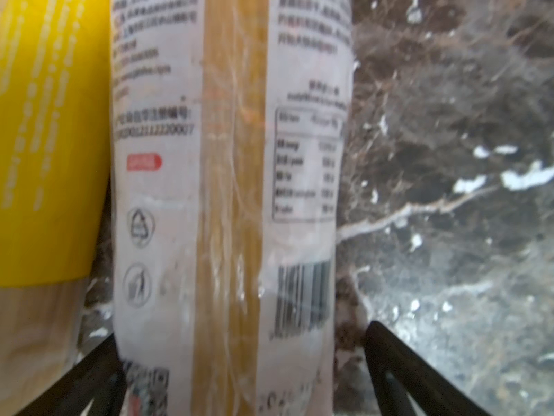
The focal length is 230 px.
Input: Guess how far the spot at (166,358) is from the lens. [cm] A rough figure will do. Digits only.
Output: 7
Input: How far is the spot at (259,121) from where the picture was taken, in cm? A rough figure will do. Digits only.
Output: 7
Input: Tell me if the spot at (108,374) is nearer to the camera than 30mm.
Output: No.
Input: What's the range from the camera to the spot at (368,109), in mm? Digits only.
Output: 100
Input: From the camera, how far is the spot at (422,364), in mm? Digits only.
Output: 78
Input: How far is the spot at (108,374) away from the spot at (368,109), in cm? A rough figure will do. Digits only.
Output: 13
